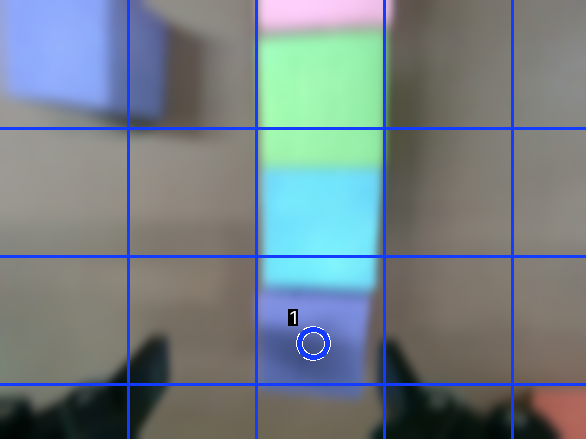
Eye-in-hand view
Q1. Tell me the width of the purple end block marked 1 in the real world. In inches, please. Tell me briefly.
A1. The real width of the purple end block marked 1 is roughly 2.2 inches.

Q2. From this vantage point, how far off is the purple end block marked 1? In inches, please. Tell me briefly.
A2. The z-distance from the camera to the purple end block marked 1 is 7.2 inches.

